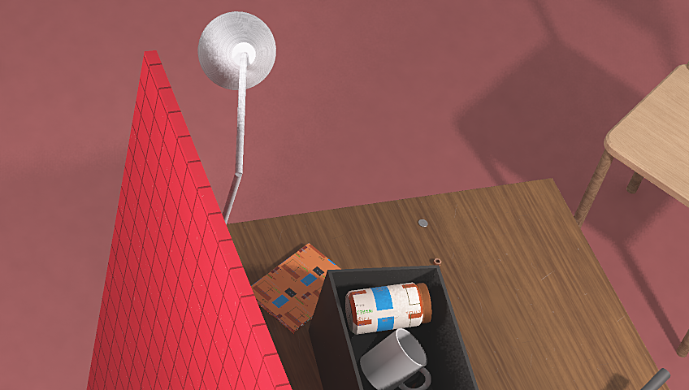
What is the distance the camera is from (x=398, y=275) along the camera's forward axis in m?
2.978

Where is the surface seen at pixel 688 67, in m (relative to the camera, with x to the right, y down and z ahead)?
(0.852, -0.317, 4.311)

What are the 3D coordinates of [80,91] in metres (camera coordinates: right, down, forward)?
(-0.680, -0.266, 4.475)

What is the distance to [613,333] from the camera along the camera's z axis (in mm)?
3200

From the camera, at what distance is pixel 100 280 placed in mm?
4081

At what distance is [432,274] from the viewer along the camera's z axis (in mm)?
2998

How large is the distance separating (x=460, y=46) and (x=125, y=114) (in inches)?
39.91

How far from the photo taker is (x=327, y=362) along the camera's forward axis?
2951 millimetres

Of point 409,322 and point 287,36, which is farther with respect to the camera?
point 287,36

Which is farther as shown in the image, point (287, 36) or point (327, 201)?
point (287, 36)

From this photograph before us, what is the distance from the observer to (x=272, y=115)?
456.1 centimetres

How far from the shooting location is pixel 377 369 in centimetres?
290.1

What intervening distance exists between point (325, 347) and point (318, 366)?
0.060 meters

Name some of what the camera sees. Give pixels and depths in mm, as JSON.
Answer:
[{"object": "jar", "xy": [387, 307], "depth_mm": 2881}, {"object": "mug", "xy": [395, 361], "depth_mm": 2888}]

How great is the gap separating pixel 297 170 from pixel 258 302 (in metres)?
1.402

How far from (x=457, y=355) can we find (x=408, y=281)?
17.1cm

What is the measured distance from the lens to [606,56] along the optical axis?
500.2 centimetres

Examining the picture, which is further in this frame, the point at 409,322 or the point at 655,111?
the point at 655,111
